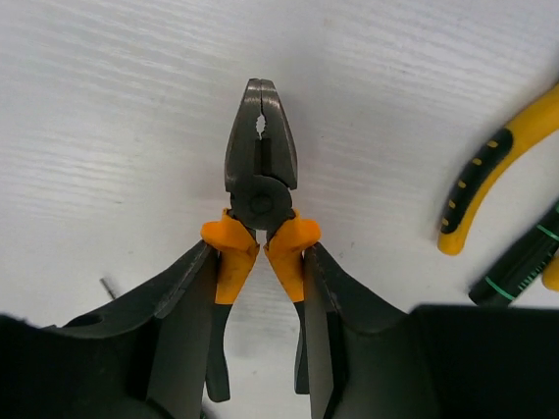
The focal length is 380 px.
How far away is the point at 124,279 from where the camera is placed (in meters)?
0.185

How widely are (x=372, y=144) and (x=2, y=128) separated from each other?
150 mm

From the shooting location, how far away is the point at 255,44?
14.1cm

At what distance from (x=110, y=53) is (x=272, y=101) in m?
0.067

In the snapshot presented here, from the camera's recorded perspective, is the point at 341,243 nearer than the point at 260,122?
No

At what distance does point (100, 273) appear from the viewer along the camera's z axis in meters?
0.182

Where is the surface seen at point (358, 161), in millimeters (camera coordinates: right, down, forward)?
(34, -21, 165)

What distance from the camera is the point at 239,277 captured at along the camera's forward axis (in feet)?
0.466

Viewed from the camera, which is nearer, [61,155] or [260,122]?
[260,122]

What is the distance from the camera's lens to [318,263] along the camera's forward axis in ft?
0.380

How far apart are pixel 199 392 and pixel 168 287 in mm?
40

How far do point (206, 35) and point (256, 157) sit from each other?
0.051m

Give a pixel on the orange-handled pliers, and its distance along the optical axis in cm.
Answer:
[262,174], 13.2 cm

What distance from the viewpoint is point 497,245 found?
0.191 meters

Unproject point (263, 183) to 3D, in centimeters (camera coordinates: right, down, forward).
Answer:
(-0.6, -0.9, 13.0)

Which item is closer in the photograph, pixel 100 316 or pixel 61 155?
pixel 100 316

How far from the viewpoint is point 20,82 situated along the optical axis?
0.141m

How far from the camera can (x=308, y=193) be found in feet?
0.559
